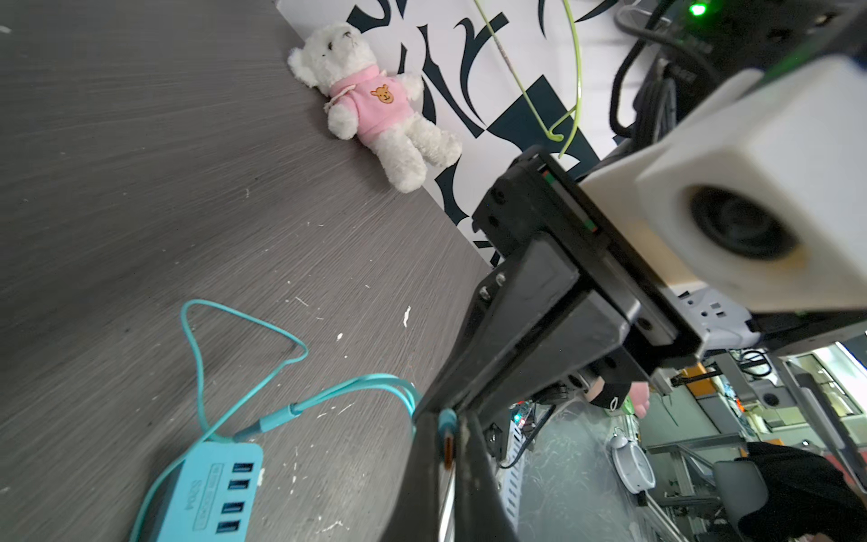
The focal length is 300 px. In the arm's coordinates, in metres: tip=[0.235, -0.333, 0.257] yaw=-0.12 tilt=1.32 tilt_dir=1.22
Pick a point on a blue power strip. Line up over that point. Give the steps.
Blue power strip: pixel (206, 509)
Going straight down, the gripper lands at: (237, 506)
Error right in the picture ≈ -0.018 m
Error up in the picture ≈ -0.003 m
Picture right, in the arm's axes = (cos(yaw), sin(yaw)) = (cos(-0.12), sin(-0.12)) = (0.993, -0.120)
Picture up, in the arm's axes = (-sin(yaw), cos(yaw)) = (0.120, 0.993)
Move = error right × picture right + error up × picture up = -0.018 × (0.993, -0.120) + (-0.003) × (0.120, 0.993) = (-0.018, -0.001) m
Target = tip + move = (0.235, -0.333) + (-0.018, -0.001) = (0.217, -0.334) m
Length of the move = √((-0.018)² + (-0.001)²) = 0.018 m
Lined up before the move (within 0.02 m)? 0.018 < 0.02, so yes
